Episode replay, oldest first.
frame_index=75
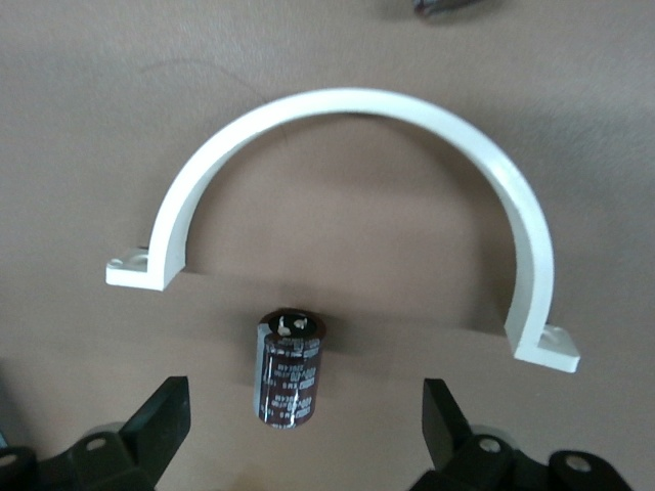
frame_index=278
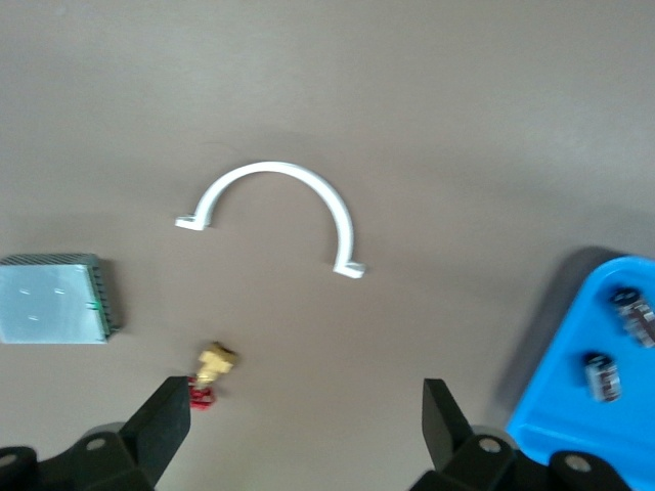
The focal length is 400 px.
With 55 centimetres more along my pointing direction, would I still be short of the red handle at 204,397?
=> No
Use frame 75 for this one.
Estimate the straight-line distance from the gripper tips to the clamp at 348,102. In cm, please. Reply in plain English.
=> Approximately 11.7 centimetres.
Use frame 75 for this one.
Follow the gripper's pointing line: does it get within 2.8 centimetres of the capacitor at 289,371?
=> Yes
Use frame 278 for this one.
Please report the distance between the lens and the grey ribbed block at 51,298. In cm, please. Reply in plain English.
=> 43.7 centimetres.
